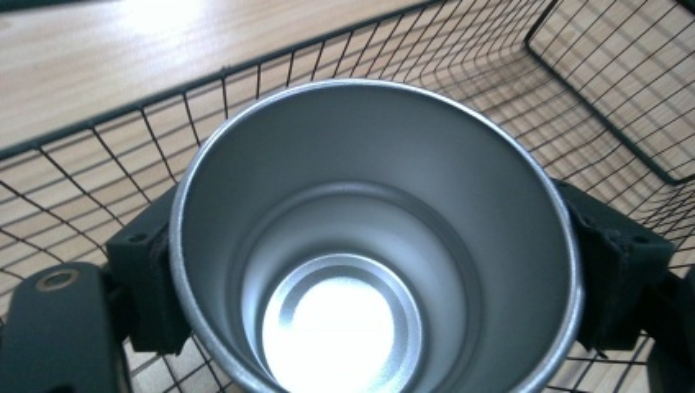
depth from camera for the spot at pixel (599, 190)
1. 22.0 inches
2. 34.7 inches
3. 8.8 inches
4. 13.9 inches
3.

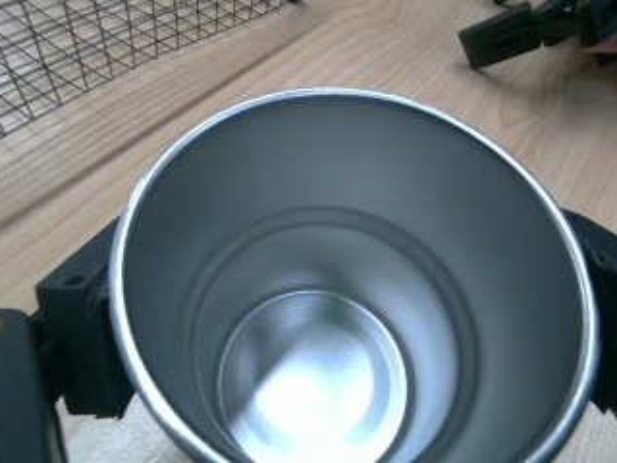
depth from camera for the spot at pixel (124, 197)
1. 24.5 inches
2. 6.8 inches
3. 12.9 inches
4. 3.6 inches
2.

